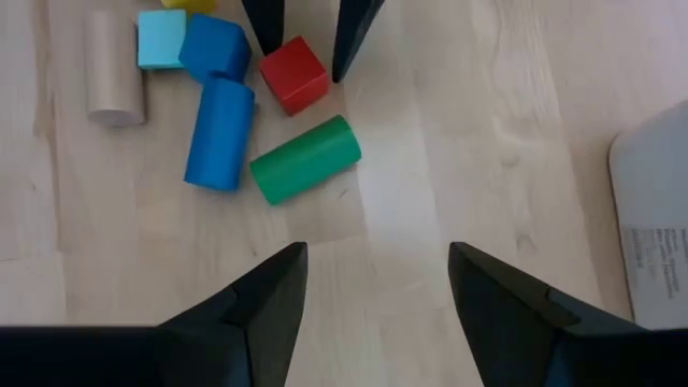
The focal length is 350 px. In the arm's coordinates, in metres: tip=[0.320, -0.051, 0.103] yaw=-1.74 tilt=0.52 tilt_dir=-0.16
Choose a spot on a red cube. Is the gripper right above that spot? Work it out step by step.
Red cube: at (295, 74)
Where the gripper would land: (365, 252)
Gap right in the image ≈ -0.042 m
Gap up in the image ≈ 0.103 m
Image right, in the arm's axes = (cos(yaw), sin(yaw)) = (cos(-1.74), sin(-1.74)) = (-0.168, -0.986)
Image up, in the arm's axes = (-sin(yaw), cos(yaw)) = (0.986, -0.168)
Move = gap right · image right + gap up · image up = -0.042 · (-0.168, -0.986) + 0.103 · (0.986, -0.168) = (0.109, 0.024) m
Goal = tip + move = (0.320, -0.051) + (0.109, 0.024) = (0.429, -0.027) m
Length of the move = √(0.109² + 0.024²) = 0.112 m
Lined up (within 0.02 m)? 0.112 ≥ 0.02, so no
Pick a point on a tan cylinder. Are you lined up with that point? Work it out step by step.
Tan cylinder: at (113, 73)
Where the gripper would land: (365, 252)
Gap right in the image ≈ -0.146 m
Gap up in the image ≈ 0.102 m
Image right, in the arm's axes = (cos(yaw), sin(yaw)) = (cos(-1.74), sin(-1.74)) = (-0.168, -0.986)
Image up, in the arm's axes = (-sin(yaw), cos(yaw)) = (0.986, -0.168)
Move = gap right · image right + gap up · image up = -0.146 · (-0.168, -0.986) + 0.102 · (0.986, -0.168) = (0.125, 0.127) m
Goal = tip + move = (0.320, -0.051) + (0.125, 0.127) = (0.445, 0.076) m
Length of the move = √(0.125² + 0.127²) = 0.178 m
Lined up (within 0.02 m)? 0.178 ≥ 0.02, so no
